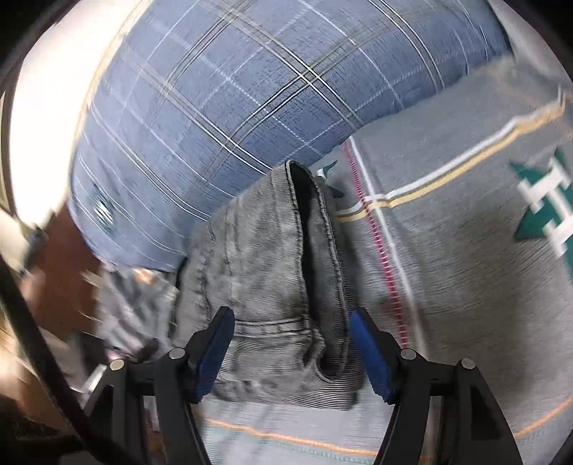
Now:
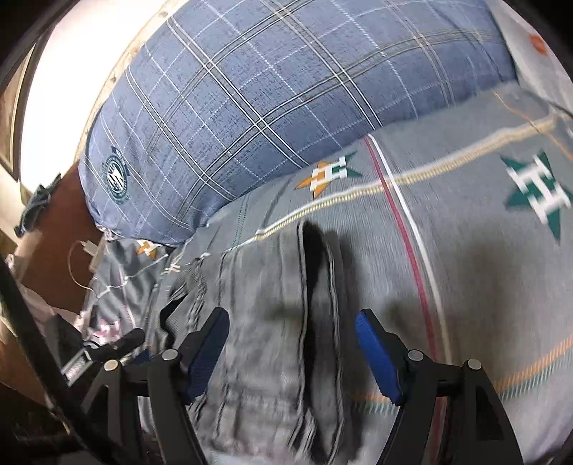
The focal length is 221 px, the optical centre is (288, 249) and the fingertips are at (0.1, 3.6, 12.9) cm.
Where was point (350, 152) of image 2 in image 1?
[330, 162]
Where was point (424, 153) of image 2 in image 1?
[412, 162]
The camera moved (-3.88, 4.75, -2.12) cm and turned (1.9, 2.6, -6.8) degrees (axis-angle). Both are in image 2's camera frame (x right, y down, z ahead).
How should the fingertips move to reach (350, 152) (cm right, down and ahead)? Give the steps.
In image 1: (330, 162)
Lens distortion: too large to triangulate
Depth ≈ 28.7 cm
Right of the camera ≈ 8.9 cm
Down from the camera ≈ -14.1 cm
Offset = (right, down, depth) − fingertips = (8.9, -14.1, 28.7) − (0.1, 3.6, 12.9) = (8.8, -17.7, 15.8) cm
Would closing now pinch that exact spot? no
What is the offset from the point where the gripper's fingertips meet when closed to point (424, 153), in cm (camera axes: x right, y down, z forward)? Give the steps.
In image 1: (412, 162)
Lens distortion: too large to triangulate
Depth ≈ 19.9 cm
Right of the camera ≈ 15.5 cm
Down from the camera ≈ -10.9 cm
Offset = (right, down, depth) − fingertips = (15.5, -10.9, 19.9) − (0.1, 3.6, 12.9) = (15.4, -14.5, 7.0) cm
Would closing now pinch that exact spot? no
